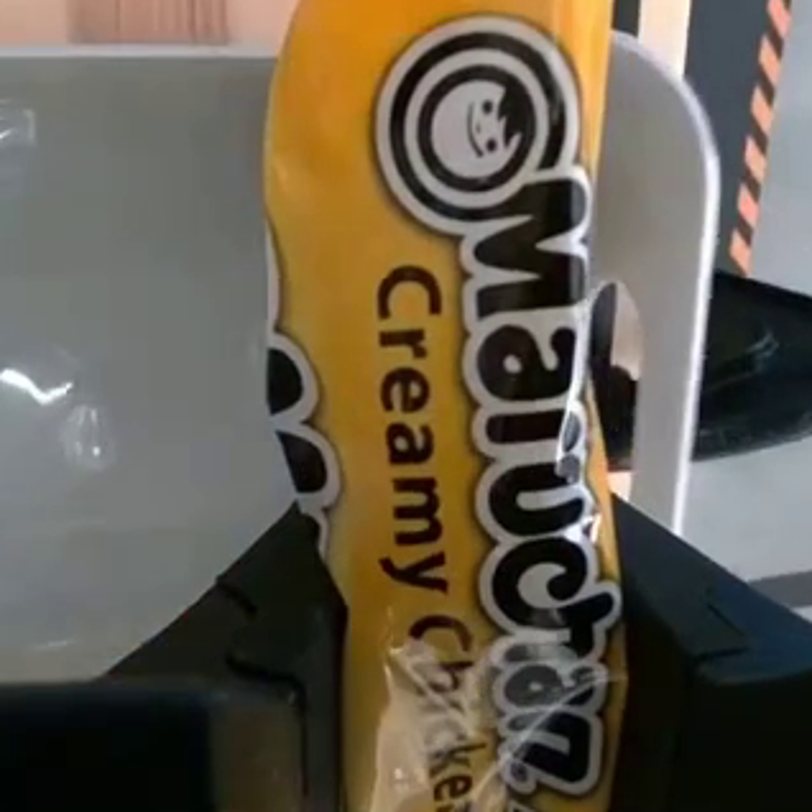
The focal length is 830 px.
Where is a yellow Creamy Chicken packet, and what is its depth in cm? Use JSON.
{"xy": [435, 113], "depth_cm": 6.1}
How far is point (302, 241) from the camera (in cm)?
6.5
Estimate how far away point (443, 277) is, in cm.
6.3
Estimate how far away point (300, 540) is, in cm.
8.3
